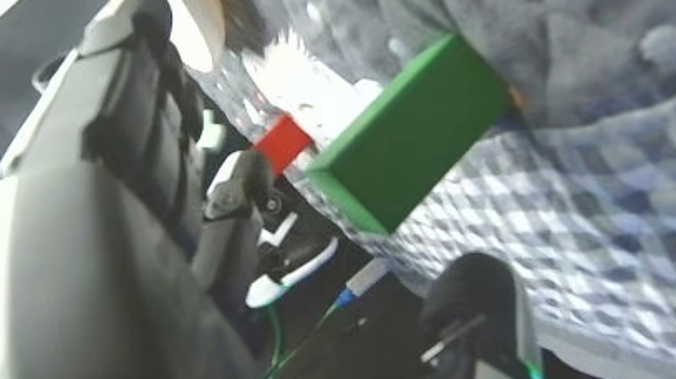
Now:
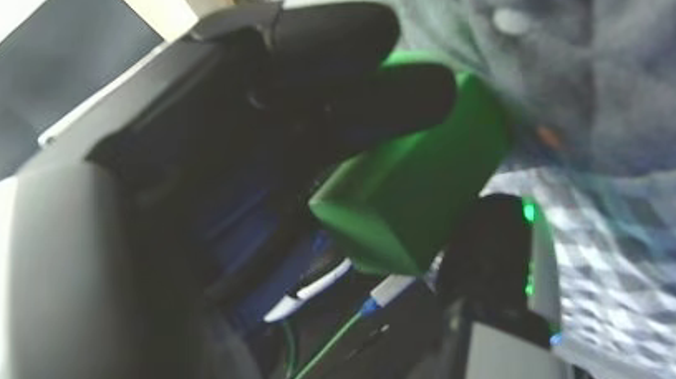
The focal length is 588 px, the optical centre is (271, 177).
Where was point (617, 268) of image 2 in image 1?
[573, 229]
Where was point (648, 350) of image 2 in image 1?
[605, 314]
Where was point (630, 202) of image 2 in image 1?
[582, 152]
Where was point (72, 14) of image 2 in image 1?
[47, 16]
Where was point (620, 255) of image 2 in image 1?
[575, 213]
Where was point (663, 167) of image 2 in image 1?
[609, 112]
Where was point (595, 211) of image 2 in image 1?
[553, 170]
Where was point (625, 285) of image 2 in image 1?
[581, 245]
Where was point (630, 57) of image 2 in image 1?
[577, 7]
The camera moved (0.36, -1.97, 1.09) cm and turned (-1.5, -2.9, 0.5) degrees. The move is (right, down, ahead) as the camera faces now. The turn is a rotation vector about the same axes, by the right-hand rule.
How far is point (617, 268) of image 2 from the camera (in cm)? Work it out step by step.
In image 1: (573, 229)
Lens distortion: too large to triangulate
Depth ~ 20.2 cm
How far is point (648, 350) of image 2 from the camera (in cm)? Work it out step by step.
In image 1: (605, 314)
Lens distortion: too large to triangulate
Depth ~ 24.2 cm
